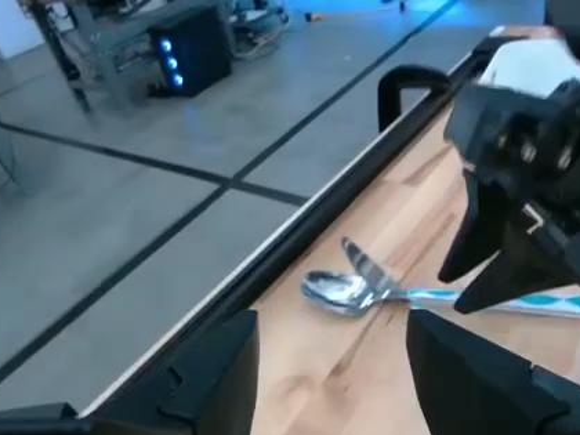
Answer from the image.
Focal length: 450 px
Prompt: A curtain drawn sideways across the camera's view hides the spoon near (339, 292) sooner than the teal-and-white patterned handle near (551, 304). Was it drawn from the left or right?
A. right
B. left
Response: B. left

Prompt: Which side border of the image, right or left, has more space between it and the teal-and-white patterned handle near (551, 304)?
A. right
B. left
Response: B. left

